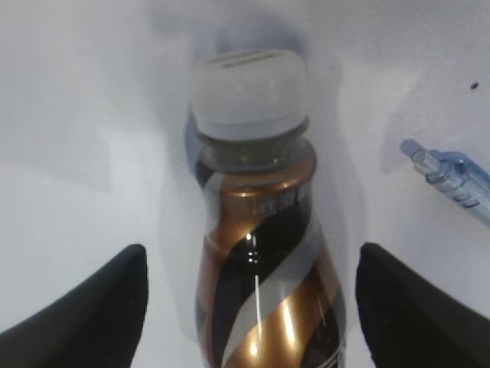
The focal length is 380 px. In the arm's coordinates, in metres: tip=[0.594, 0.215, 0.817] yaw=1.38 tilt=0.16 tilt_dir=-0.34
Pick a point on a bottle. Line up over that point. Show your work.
Bottle: at (264, 291)
Going straight down, the gripper lands at: (252, 270)
Gap right in the image ~ 0.004 m
Gap up in the image ~ 0.000 m
Image right, in the arm's axes = (cos(yaw), sin(yaw)) = (cos(1.38), sin(1.38)) = (0.190, 0.982)
Image up, in the arm's axes = (-sin(yaw), cos(yaw)) = (-0.982, 0.190)
Move = gap right * image right + gap up * image up = 0.004 * (0.190, 0.982) + 0.000 * (-0.982, 0.190) = (0.001, 0.004) m
New position = tip + move = (0.594, 0.215) + (0.001, 0.004) = (0.595, 0.219) m
Distance to move = sqrt(0.001**2 + 0.004**2) = 0.004 m
Lined up to begin with (within 0.02 m)? 0.004 < 0.02, so yes
